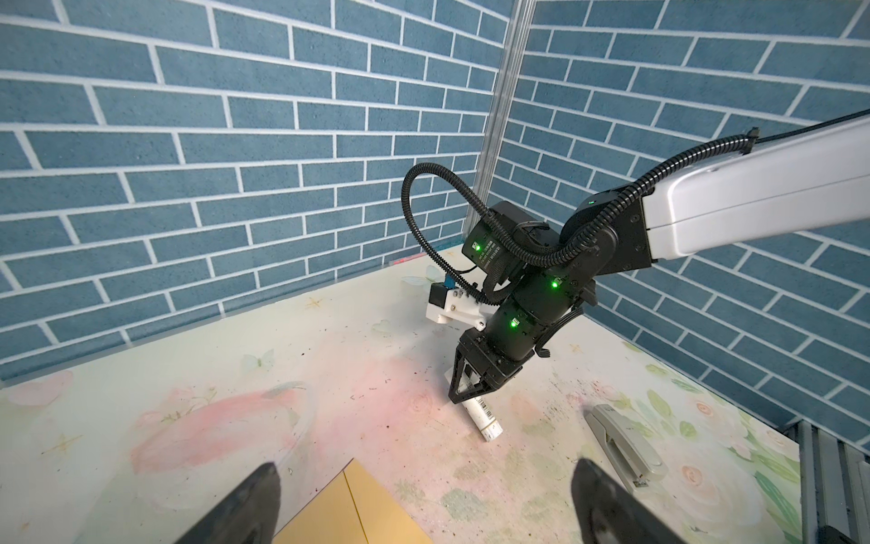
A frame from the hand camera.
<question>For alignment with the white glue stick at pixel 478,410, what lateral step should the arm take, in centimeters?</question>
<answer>Should be 7.7 cm right.</answer>
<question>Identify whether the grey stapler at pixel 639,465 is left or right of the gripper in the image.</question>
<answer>The answer is right.</answer>
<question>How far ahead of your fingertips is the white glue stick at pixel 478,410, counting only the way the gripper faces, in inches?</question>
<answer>About 9.2 in along the axis.</answer>
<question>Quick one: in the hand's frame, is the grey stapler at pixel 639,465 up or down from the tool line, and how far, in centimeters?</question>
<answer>It's 24.4 cm down in the gripper's frame.</answer>
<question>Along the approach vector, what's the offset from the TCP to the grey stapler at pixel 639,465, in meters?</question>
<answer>Roughly 0.178 m.</answer>
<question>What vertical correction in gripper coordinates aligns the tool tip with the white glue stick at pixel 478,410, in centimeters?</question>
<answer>You'd move 21.7 cm down.</answer>
